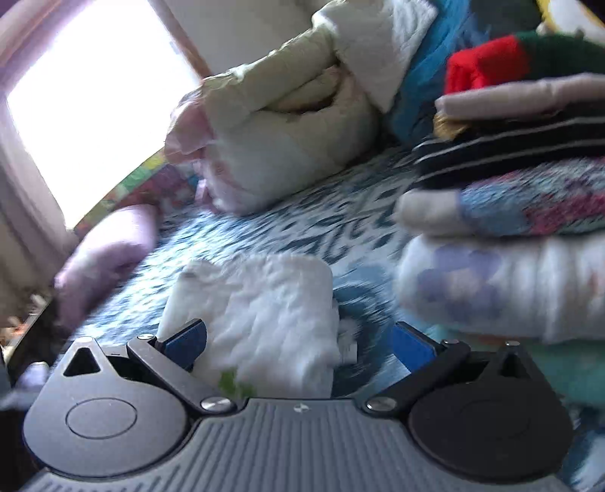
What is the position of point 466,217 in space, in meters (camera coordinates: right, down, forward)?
(0.092, -0.021, 0.135)

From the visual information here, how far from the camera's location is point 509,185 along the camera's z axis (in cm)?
11.4

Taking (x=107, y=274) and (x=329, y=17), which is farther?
(x=107, y=274)

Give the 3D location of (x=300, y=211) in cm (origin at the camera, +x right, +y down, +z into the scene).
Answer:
(0.2, -9.4, 59.3)

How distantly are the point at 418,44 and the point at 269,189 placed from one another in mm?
497

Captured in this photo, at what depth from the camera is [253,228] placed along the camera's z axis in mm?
667

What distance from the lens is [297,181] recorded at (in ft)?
2.208

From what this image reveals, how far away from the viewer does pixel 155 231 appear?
135.8 cm

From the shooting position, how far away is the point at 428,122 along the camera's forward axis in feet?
1.460

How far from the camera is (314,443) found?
0.148 feet

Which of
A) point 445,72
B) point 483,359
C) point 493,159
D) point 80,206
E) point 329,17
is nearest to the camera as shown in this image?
point 483,359

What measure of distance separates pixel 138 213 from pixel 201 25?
1156 millimetres

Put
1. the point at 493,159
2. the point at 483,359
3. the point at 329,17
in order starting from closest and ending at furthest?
1. the point at 483,359
2. the point at 493,159
3. the point at 329,17

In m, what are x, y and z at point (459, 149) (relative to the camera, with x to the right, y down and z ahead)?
(0.094, -0.063, 0.138)

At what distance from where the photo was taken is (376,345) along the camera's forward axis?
237mm

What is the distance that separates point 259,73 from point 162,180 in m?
1.191

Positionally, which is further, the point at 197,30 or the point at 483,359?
the point at 197,30

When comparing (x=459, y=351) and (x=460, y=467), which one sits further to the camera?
(x=459, y=351)

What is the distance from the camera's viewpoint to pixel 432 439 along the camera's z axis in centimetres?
4.2

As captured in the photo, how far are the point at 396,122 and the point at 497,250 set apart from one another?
524 millimetres

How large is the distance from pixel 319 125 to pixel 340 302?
16.90 inches

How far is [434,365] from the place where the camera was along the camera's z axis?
0.071 m

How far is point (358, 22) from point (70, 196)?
184.7 cm
